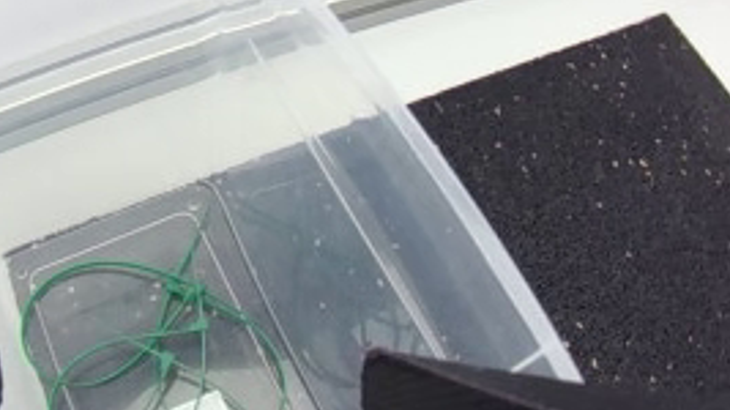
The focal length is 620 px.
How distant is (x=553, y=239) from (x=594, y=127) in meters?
0.110

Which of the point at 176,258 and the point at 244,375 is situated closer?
the point at 244,375

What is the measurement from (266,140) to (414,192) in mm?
107

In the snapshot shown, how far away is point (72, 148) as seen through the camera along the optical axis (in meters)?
0.296

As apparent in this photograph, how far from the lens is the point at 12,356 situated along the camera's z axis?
272mm

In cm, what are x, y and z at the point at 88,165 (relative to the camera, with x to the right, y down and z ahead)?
(-15.0, -2.2, 31.3)

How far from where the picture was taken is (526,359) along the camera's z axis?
16.0 centimetres

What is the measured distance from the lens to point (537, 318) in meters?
0.161

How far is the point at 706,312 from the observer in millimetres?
388

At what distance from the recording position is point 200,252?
0.332 m

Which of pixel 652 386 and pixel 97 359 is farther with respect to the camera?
pixel 652 386

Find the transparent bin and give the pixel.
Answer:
(149, 15)

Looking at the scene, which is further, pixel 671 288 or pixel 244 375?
pixel 671 288

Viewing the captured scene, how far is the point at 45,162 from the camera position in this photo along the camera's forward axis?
0.959ft

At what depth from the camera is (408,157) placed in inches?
7.16

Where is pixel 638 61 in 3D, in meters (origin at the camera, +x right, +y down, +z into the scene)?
(0.247, -0.119, 0.498)

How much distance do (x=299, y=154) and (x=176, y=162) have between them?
0.130 meters

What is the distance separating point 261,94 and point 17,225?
172mm
